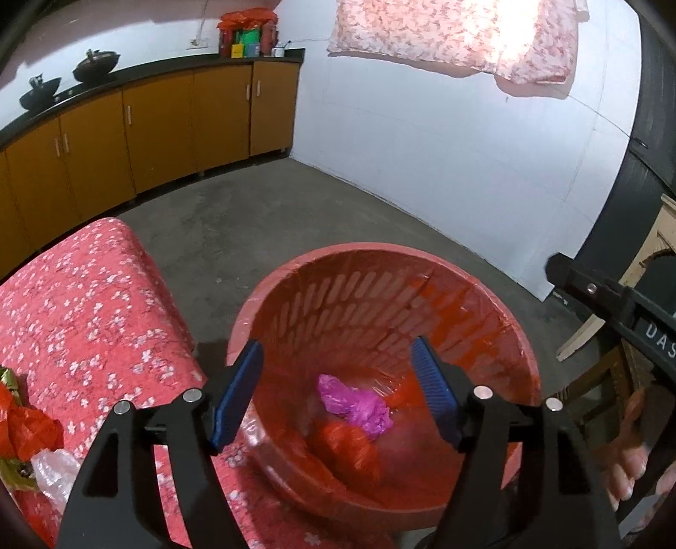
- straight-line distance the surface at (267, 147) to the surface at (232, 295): 124.1 cm
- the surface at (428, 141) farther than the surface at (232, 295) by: 27.1 cm
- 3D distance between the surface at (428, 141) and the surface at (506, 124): 40.8 cm
